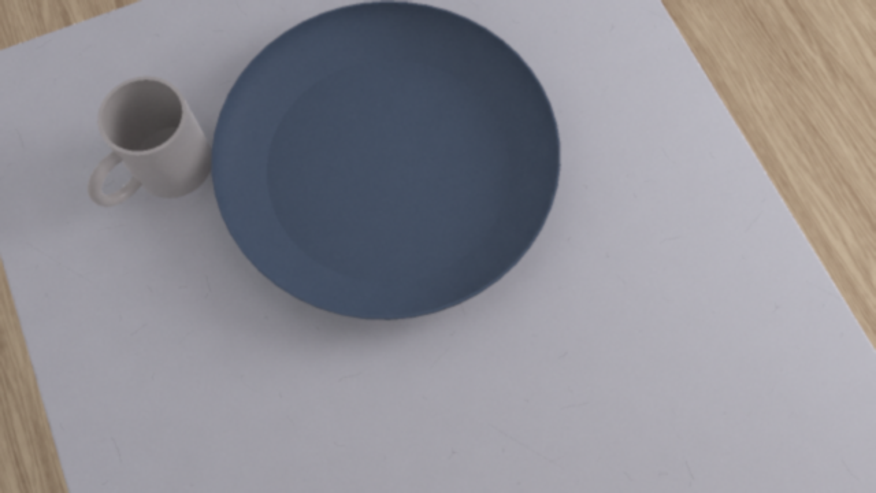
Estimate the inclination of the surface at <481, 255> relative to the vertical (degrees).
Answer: 69 deg
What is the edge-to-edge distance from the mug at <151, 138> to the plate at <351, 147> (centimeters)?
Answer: 0.8 centimeters
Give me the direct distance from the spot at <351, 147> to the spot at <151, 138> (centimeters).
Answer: 16.7 centimeters
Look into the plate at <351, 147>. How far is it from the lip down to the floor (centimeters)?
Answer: 3.2 centimeters
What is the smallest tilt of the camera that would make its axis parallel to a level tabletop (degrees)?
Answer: 71 deg
